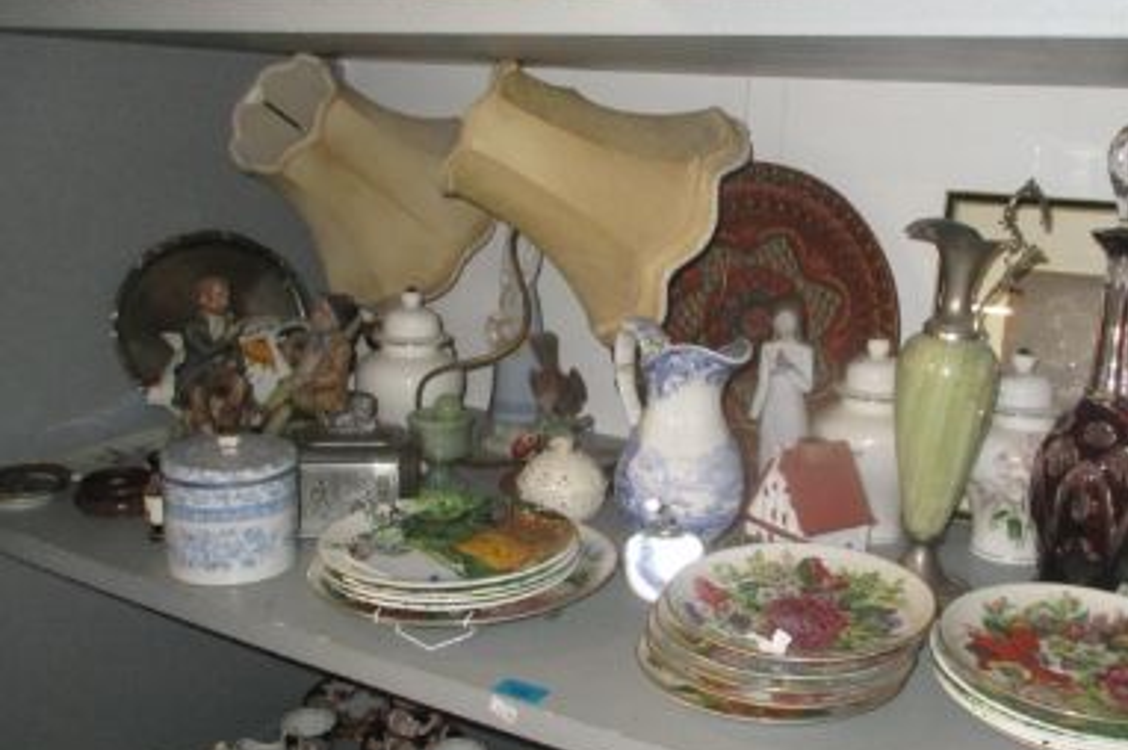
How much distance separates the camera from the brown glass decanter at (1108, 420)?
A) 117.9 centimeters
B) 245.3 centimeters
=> A)
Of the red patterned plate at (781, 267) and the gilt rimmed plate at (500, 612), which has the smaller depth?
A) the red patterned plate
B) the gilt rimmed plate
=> B)
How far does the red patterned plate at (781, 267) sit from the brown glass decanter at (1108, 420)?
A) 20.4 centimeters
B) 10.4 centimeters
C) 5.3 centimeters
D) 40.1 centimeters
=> D)
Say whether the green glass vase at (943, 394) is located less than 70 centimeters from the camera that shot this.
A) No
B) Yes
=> A)
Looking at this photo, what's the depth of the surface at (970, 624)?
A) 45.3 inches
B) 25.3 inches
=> A)
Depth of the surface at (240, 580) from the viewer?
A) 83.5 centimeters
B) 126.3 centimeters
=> B)
